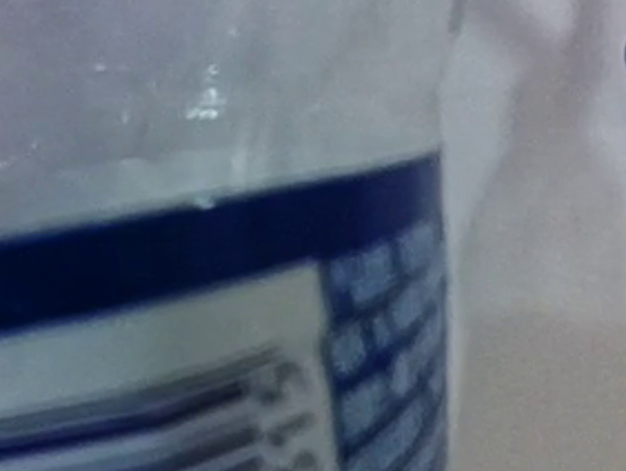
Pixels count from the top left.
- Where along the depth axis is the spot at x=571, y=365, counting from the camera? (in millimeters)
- About 213 mm.
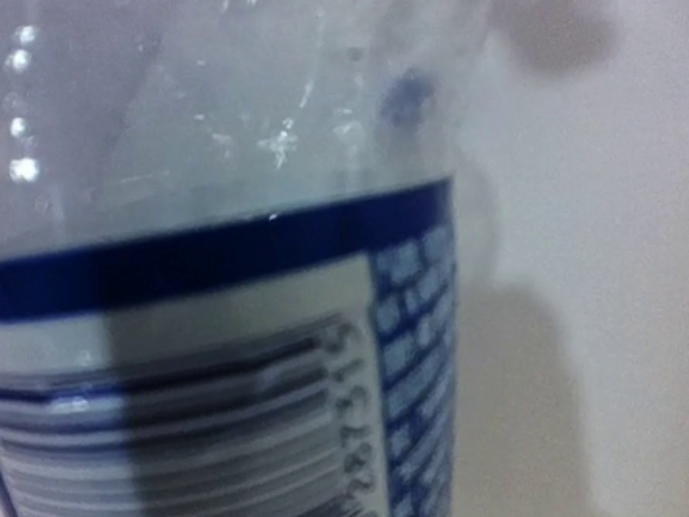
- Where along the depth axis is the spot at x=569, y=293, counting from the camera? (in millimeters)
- About 158 mm.
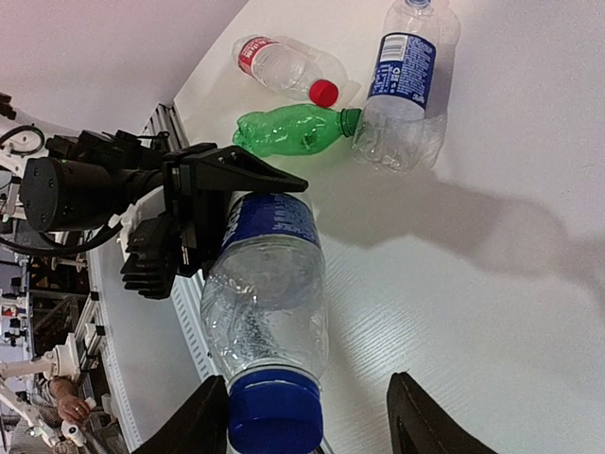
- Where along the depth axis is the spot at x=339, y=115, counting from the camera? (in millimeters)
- About 338 mm.
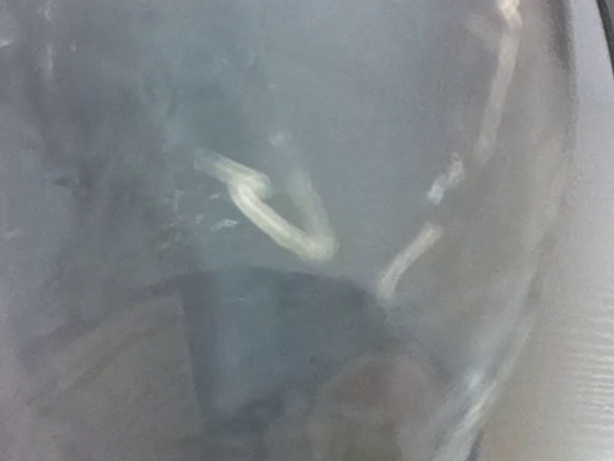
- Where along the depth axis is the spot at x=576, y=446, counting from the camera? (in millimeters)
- About 166 mm.
